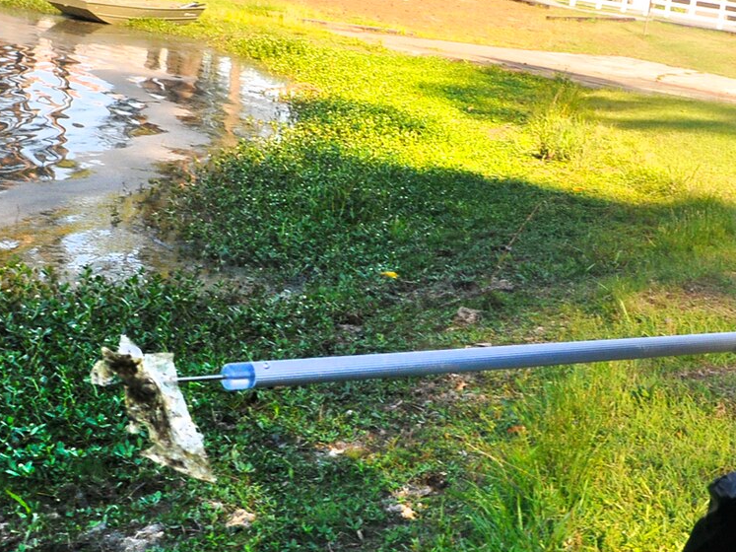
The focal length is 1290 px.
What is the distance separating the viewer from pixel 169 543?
4006 millimetres

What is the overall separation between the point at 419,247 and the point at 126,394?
482 centimetres

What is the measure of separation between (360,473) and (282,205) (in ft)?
14.7

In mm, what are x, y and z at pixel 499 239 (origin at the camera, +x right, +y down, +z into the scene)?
(876, -247, 8588)

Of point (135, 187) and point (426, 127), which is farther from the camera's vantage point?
point (426, 127)

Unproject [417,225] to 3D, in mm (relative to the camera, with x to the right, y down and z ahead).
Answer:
(339, -342, 8731)

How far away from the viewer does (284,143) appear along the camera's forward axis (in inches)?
454

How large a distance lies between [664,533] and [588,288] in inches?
138

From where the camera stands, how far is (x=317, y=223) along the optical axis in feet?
27.9

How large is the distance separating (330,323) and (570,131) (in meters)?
6.99

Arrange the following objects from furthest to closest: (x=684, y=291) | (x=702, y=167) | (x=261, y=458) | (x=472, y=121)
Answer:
(x=472, y=121)
(x=702, y=167)
(x=684, y=291)
(x=261, y=458)

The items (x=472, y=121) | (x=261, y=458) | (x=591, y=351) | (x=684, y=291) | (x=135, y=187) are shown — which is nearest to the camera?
(x=591, y=351)

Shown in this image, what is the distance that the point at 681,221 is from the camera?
8997 mm

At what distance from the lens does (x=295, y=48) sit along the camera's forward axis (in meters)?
21.3

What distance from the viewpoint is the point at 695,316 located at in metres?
6.28

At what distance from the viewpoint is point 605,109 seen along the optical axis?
1791cm

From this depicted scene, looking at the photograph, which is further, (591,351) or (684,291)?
(684,291)

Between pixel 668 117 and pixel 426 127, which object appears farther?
pixel 668 117

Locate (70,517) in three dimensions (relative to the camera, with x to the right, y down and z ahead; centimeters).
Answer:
(-90, 75, 420)

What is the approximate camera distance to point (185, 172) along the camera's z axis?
33.9 ft

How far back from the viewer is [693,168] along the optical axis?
12.3 metres

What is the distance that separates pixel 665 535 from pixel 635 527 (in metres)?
0.10

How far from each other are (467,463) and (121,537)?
1.22 m
